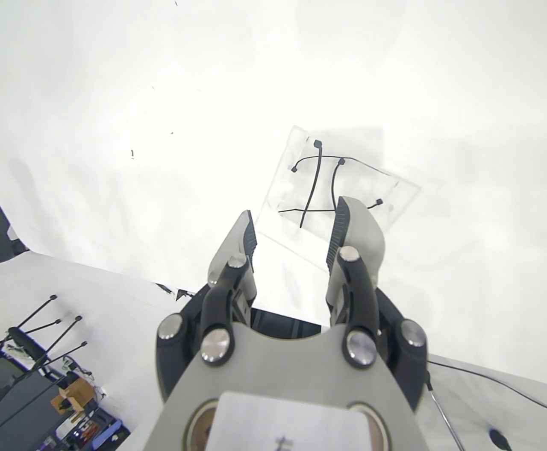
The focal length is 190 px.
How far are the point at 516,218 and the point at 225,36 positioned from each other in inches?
10.83

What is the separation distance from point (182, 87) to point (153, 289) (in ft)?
6.50

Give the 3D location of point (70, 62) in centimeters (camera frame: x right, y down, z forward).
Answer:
(-26.7, -18.2, 23.0)

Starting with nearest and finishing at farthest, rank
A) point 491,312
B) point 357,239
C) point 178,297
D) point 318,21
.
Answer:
point 357,239, point 318,21, point 491,312, point 178,297

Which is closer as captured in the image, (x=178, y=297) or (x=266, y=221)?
(x=266, y=221)

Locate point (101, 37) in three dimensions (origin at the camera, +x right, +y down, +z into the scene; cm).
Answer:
(-20.4, -18.8, 20.4)

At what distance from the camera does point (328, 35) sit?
0.14 meters

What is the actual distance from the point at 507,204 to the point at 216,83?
26.3 cm

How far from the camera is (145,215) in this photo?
0.28 metres

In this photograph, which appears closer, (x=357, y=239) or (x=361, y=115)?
(x=357, y=239)

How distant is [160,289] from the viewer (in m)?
1.59

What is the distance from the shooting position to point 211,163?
0.21 meters

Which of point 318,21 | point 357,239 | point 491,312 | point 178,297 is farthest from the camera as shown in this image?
point 178,297

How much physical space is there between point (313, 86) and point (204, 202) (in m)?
0.17

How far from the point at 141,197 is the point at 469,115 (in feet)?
1.20

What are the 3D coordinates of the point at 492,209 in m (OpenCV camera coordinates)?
(0.155, -0.001, 0.146)

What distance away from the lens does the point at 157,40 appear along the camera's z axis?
18.5 cm

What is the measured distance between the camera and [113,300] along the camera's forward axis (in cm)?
195.3

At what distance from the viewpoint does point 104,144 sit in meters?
0.26

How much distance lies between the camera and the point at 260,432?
0.138 ft

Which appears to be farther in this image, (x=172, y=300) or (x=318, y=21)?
(x=172, y=300)

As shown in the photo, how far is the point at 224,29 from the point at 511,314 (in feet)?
1.15

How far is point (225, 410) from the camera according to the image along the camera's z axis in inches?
1.77
